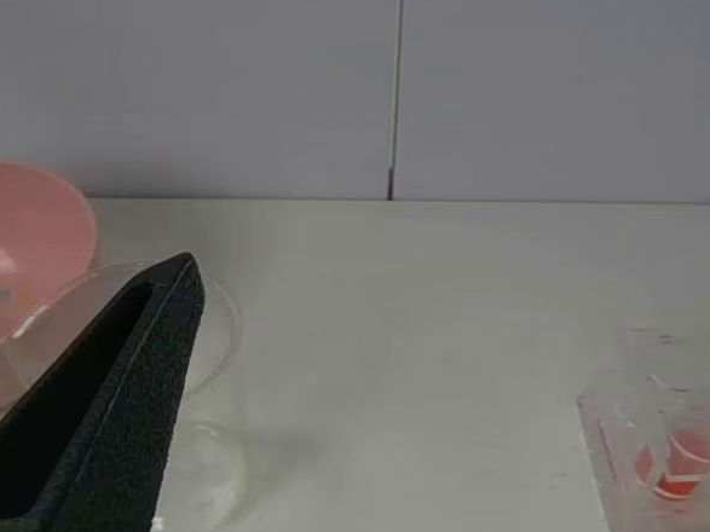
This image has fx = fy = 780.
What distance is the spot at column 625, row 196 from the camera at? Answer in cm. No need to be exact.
54cm.
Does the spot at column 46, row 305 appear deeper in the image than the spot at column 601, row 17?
No.
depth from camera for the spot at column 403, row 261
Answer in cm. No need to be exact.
49cm.
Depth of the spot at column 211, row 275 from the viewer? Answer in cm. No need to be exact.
48cm.
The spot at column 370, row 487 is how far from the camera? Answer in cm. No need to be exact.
38cm.
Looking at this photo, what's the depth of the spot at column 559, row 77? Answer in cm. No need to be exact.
48cm.
